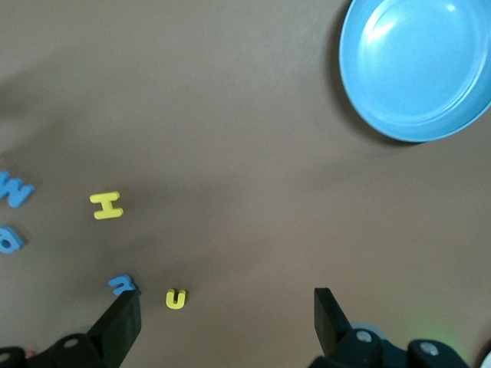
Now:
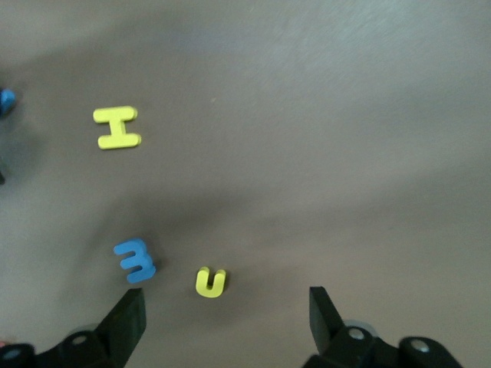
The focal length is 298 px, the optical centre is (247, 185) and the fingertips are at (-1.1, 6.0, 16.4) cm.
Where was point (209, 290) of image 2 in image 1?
[175, 304]
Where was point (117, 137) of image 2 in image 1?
[107, 211]
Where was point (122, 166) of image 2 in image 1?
[111, 229]
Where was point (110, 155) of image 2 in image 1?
[103, 223]
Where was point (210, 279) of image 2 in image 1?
[175, 297]
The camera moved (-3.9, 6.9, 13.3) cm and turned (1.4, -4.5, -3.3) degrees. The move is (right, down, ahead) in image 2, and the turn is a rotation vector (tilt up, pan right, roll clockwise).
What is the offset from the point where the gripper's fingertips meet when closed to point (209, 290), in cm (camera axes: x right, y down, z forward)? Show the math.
Match in image 1: (175, 304)
Lens distortion: small
Without the rotation = (175, 304) rotated by (-1.4, 4.5, 3.3) degrees = (192, 307)
Disparity in x = 192 - 209 = -17 px
Pixels from centre = 192 - 247 = -55 px
Depth = (focal length * move right - pixels from centre * move ahead) / disparity = (298 * (-3.9) - (-55) * 13.3) / (-17) = (-1162.2 - (-731.5)) / (-17) = -430.7 / (-17) = 25.3 cm
Right of the camera = (x - centre x) * depth / focal length = (209 - 247) * 25.3 / 298 = -3.2 cm
Down from the camera = (y - centre y) * depth / focal length = (290 - 185) * 25.3 / 298 = 8.9 cm
From the fingertips = (right, down, depth) - fingertips = (-3.2, 8.9, 25.3) - (-1.1, 6.0, 16.4) = (-2.1, 2.9, 8.9) cm
Is that point where the fingertips would close? no
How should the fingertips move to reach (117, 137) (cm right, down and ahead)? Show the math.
Match in image 1: (107, 211)
Lens distortion: small
Without the rotation = (107, 211) rotated by (-1.4, 4.5, 3.3) degrees = (133, 210)
Disparity in y = 210 - 137 = 73 px
Pixels from centre = 210 - 185 = 25 px
Depth = (focal length * move down - pixels from centre * move ahead) / disparity = (298 * 6.9 - 25 * 13.3) / 73 = (2056.2 - 332.5) / 73 = 1723.7 / 73 = 23.6 cm
Right of the camera = (x - centre x) * depth / focal length = (117 - 247) * 23.6 / 298 = -10.3 cm
Down from the camera = (y - centre y) * depth / focal length = (137 - 185) * 23.6 / 298 = -3.8 cm
From the fingertips = (right, down, depth) - fingertips = (-10.3, -3.8, 23.6) - (-1.1, 6.0, 16.4) = (-9.2, -9.8, 7.2) cm
Is that point where the fingertips would close? no
